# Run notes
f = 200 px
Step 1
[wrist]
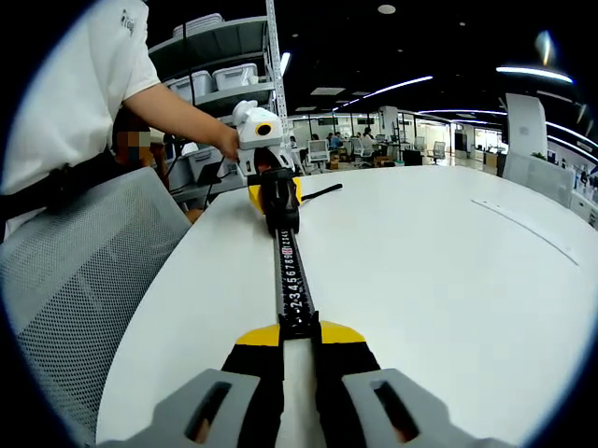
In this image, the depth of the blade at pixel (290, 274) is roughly 6.8in.
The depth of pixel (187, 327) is 5.1in.
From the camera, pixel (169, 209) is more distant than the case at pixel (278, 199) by 3.1in.
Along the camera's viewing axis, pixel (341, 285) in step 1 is 6.5in out.
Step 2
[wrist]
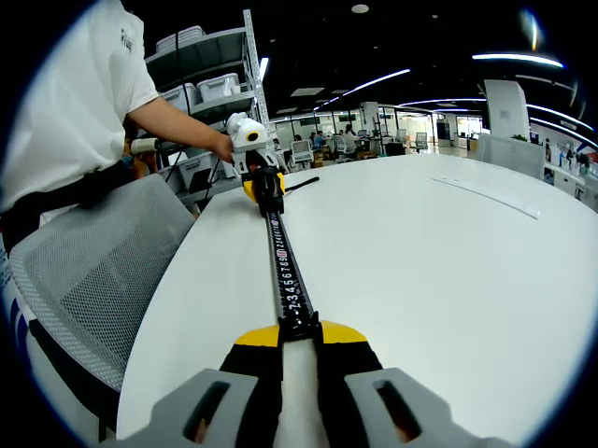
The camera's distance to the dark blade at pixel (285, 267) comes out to 7.2in.
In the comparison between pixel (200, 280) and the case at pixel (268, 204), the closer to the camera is pixel (200, 280).
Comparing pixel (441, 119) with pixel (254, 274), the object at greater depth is pixel (441, 119).
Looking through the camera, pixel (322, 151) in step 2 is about 211.3in away.
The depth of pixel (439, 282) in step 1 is 5.6in.
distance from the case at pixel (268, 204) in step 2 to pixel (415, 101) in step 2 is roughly 270.9in
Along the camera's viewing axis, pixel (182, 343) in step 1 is 4.5in out.
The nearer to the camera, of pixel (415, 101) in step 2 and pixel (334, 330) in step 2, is pixel (334, 330) in step 2.
